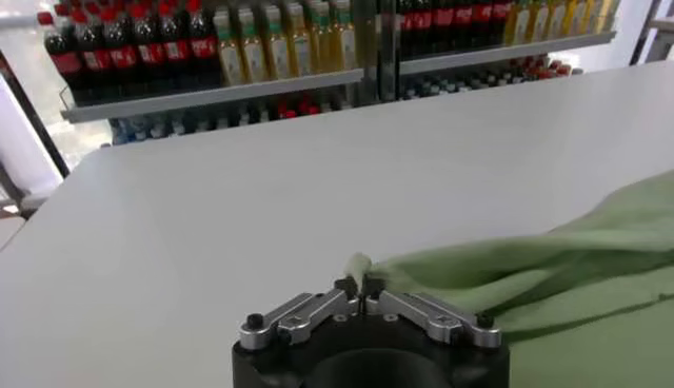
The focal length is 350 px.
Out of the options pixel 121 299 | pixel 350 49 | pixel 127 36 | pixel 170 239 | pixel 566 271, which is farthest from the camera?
pixel 350 49

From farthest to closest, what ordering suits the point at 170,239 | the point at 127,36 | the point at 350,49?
1. the point at 350,49
2. the point at 127,36
3. the point at 170,239

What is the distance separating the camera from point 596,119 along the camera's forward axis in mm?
526

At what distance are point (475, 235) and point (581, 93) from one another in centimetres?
47.0

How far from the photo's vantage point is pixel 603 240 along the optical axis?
272 mm

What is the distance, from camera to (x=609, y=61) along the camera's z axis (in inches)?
74.57

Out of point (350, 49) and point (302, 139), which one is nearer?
point (302, 139)

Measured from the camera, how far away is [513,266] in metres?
0.26

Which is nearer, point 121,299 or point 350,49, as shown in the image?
point 121,299

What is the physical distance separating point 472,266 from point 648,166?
0.33 meters

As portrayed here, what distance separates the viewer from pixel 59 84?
4.637 ft

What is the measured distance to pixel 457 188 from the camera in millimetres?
403

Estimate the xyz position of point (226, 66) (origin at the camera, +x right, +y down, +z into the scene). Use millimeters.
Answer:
(-327, -392, 1026)

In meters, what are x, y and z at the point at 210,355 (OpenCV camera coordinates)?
(-0.092, 0.113, 0.251)

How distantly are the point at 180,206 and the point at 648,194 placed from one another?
50.6 cm

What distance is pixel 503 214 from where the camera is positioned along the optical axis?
35.9 cm

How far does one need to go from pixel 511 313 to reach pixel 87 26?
1.15 meters

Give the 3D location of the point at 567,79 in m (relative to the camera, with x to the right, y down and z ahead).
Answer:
(0.452, -0.235, 0.676)

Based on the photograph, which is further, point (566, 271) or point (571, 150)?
point (571, 150)

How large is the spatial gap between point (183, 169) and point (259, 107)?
0.85 meters

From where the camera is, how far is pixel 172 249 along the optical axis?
0.35 meters

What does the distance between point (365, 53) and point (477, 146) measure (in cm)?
71.0

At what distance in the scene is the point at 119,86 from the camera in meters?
0.99
